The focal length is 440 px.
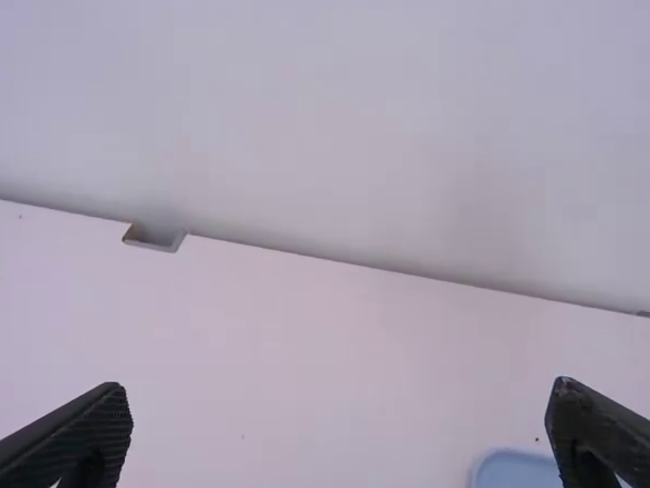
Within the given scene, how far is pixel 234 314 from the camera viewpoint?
0.431m

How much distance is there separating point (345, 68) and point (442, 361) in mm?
281

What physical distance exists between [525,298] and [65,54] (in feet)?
1.709

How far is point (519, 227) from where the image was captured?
1.440 feet

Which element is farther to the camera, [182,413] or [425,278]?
[425,278]

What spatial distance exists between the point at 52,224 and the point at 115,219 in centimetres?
6.7

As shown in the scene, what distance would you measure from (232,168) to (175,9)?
0.154m

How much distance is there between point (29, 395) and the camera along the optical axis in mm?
360

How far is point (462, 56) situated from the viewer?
0.334 m

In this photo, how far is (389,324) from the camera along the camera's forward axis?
43.9cm

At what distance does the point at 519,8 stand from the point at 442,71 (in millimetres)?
67

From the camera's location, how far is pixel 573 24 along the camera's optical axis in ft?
0.999

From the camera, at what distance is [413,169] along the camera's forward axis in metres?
0.414

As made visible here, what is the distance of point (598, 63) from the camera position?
12.55 inches

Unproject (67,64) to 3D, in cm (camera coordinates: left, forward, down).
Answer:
(23.7, 40.1, -16.5)

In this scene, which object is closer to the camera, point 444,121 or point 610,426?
point 610,426

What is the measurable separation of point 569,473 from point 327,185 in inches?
14.92

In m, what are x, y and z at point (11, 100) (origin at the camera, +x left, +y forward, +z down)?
(0.316, 0.441, -0.145)

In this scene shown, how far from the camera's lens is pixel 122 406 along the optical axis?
9.4 cm

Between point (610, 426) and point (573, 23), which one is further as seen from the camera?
point (573, 23)

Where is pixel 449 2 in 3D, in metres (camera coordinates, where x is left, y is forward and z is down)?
(-0.090, 0.309, -0.174)

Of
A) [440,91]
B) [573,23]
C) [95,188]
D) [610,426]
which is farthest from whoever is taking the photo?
[95,188]

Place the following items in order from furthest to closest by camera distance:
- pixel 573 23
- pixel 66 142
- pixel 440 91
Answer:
pixel 66 142
pixel 440 91
pixel 573 23
